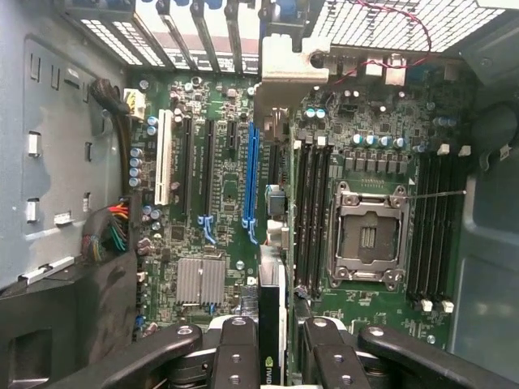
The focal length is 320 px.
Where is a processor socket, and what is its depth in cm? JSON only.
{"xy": [368, 223], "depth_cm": 30.5}
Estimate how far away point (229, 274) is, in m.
0.308
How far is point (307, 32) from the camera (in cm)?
23.6
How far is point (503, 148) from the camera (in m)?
0.263
